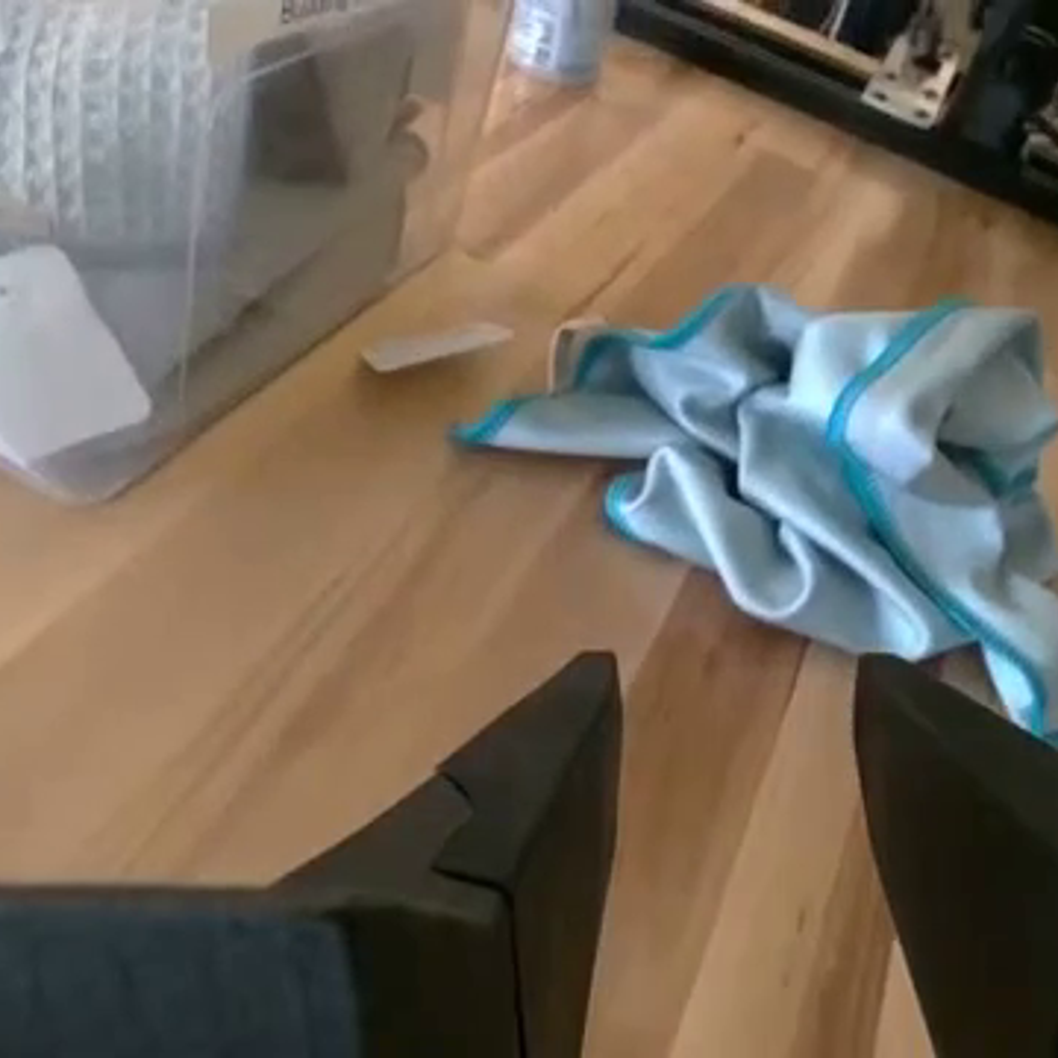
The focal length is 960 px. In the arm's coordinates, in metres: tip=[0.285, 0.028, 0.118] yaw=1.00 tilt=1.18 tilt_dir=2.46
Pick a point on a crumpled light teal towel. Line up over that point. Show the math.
Crumpled light teal towel: pixel (847, 468)
Where the gripper would land: below the picture
Error right in the picture ≈ 0.072 m
Error up in the picture ≈ 0.169 m
Picture right, in the arm's axes = (cos(yaw), sin(yaw)) = (cos(1.00), sin(1.00)) = (0.540, 0.841)
Picture up, in the arm's axes = (-sin(yaw), cos(yaw)) = (-0.841, 0.540)
Move = error right * picture right + error up * picture up = 0.072 * (0.540, 0.841) + 0.169 * (-0.841, 0.540) = (-0.103, 0.152) m
Goal = tip + move = (0.285, 0.028) + (-0.103, 0.152) = (0.182, 0.180) m
Length of the move = sqrt((-0.103)^2 + 0.152^2) = 0.184 m
Lined up before moving (within 0.02 m)? 0.184 >= 0.02, so no
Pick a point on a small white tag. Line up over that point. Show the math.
Small white tag: pixel (436, 348)
Where the gripper would land: below the picture
Error right in the picture ≈ -0.064 m
Error up in the picture ≈ 0.224 m
Picture right, in the arm's axes = (cos(yaw), sin(yaw)) = (cos(1.00), sin(1.00)) = (0.540, 0.841)
Picture up, in the arm's axes = (-sin(yaw), cos(yaw)) = (-0.841, 0.540)
Move = error right * picture right + error up * picture up = -0.064 * (0.540, 0.841) + 0.224 * (-0.841, 0.540) = (-0.223, 0.067) m
Goal = tip + move = (0.285, 0.028) + (-0.223, 0.067) = (0.062, 0.095) m
Length of the move = sqrt((-0.223)^2 + 0.067^2) = 0.233 m
Lined up before moving (within 0.02 m)? 0.233 >= 0.02, so no
